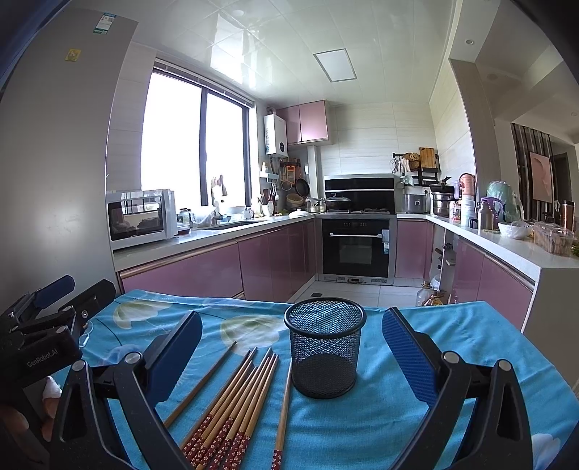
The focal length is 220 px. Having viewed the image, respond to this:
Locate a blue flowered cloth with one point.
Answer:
(453, 347)

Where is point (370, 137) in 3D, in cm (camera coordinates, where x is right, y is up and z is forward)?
(105.5, 149.1, 253.3)

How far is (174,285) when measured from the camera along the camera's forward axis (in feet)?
2.786

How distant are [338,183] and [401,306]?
170.4 cm

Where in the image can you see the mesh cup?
(325, 351)

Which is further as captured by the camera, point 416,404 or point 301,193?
point 301,193

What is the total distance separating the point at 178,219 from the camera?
59.94 inches

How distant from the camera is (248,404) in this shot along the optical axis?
0.206m

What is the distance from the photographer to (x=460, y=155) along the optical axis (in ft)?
4.693

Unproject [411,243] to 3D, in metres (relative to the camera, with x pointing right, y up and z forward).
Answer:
(1.287, 0.072, 2.109)

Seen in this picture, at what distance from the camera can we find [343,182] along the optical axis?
270.8cm

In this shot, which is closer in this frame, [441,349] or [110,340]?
[441,349]

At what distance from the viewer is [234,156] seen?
2.294 m

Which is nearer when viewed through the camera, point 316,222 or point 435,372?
point 435,372

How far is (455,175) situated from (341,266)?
1646 millimetres

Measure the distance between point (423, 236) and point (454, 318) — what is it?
2.052 meters

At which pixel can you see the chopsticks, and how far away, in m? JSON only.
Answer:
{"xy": [236, 401], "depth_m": 0.209}

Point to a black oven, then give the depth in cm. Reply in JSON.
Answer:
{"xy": [356, 247], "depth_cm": 238.7}

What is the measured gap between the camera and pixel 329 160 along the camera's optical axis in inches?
111.48

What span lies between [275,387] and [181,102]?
2111 mm

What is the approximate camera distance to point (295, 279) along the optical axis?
83.89 inches
